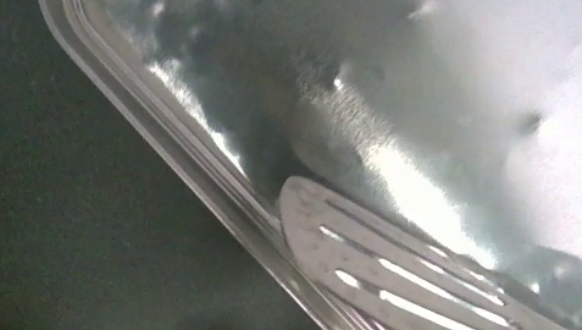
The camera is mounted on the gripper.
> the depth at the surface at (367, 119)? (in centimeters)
12.6 cm
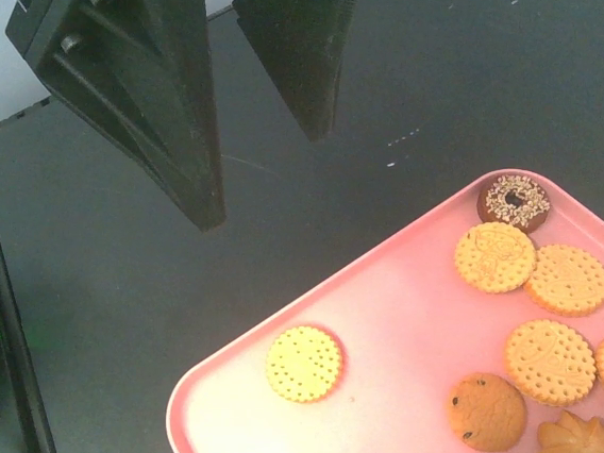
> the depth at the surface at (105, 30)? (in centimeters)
12.0 cm
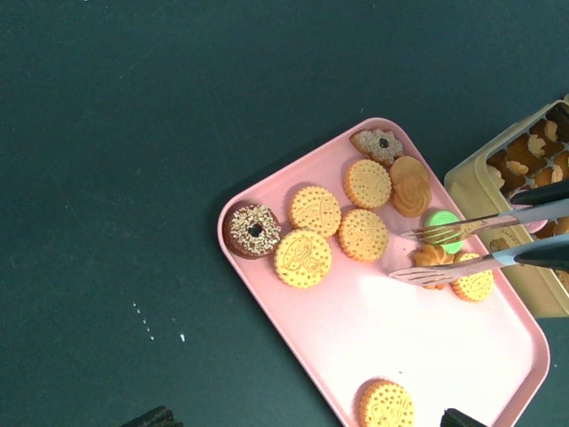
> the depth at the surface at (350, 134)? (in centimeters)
36.7 cm
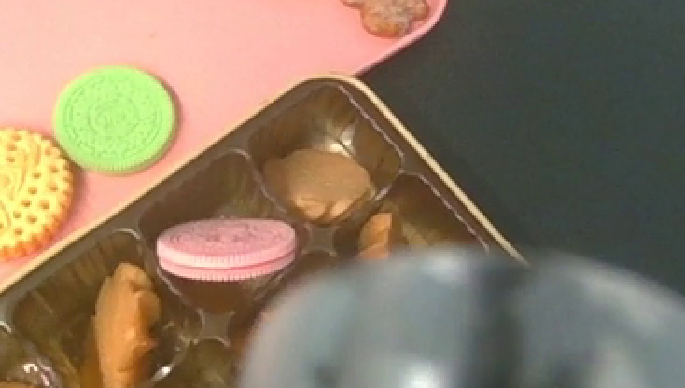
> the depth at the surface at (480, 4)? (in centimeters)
37.0 cm
